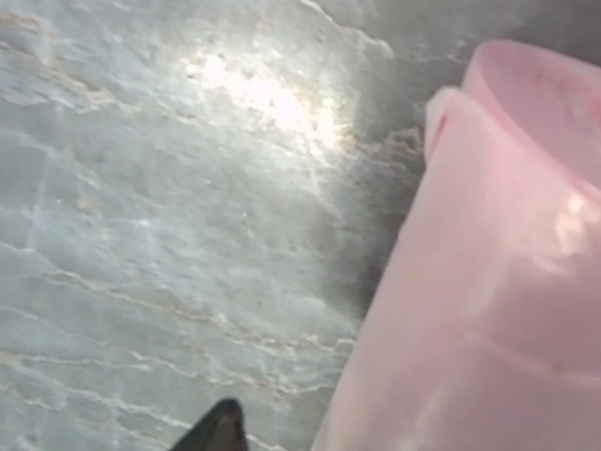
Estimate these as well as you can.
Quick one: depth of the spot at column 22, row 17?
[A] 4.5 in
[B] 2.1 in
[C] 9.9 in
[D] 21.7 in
A
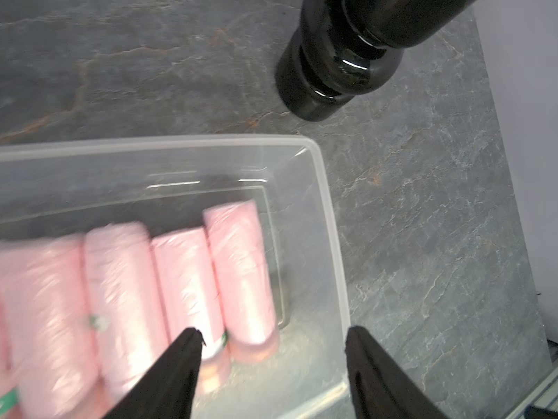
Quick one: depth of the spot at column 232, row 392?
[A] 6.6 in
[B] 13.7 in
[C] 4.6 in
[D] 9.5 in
D
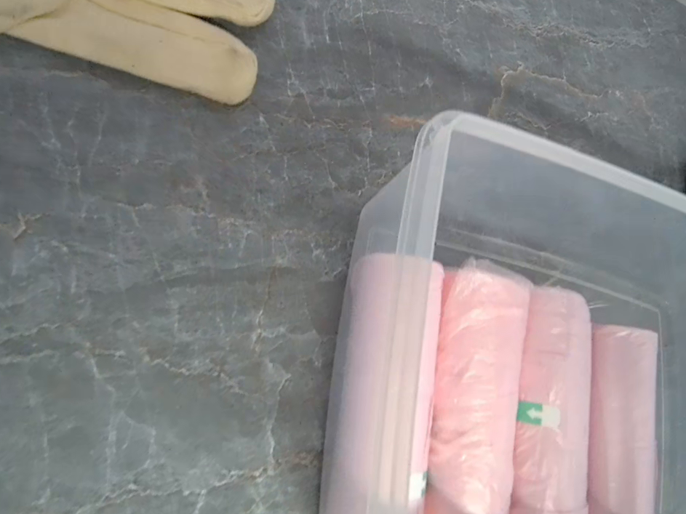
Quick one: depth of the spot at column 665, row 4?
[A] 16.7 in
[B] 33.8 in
A
